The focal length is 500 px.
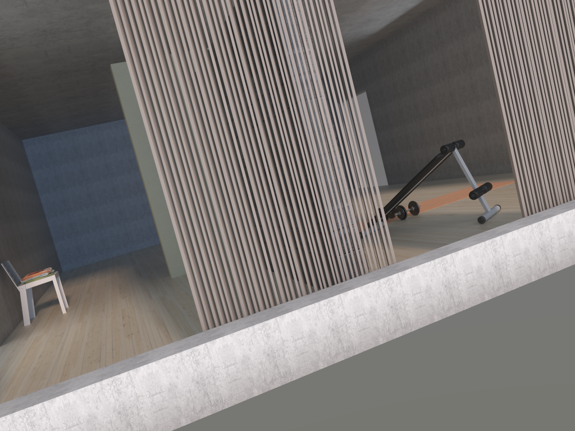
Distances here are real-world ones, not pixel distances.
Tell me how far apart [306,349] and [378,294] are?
1.47ft

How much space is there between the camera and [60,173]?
10198mm

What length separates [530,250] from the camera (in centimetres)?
277

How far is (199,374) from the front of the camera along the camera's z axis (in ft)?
7.10

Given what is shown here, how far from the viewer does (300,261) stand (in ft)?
12.6

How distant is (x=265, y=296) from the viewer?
247 cm

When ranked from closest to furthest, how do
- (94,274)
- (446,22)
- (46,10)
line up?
(46,10), (446,22), (94,274)

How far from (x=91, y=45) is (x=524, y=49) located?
4.51 metres

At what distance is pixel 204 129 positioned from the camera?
7.90 feet

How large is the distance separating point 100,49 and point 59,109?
289 cm

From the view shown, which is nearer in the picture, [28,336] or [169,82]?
[169,82]

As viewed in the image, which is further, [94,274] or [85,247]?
[85,247]

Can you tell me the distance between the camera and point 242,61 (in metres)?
2.43

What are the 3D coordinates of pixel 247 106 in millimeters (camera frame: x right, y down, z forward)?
(-318, -872, 3999)

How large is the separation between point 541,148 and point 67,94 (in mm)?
6613

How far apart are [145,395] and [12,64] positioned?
4835 mm

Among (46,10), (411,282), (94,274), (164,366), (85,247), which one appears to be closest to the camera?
(164,366)

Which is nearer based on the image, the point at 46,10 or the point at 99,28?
the point at 46,10

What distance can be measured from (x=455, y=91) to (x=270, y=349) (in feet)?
22.4

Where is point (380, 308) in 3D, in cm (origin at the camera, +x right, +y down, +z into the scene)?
(46, 46, 246)

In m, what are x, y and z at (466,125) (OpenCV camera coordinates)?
(2.85, -1.42, 7.92)

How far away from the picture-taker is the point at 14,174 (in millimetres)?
7884

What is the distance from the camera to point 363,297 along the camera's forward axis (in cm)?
243
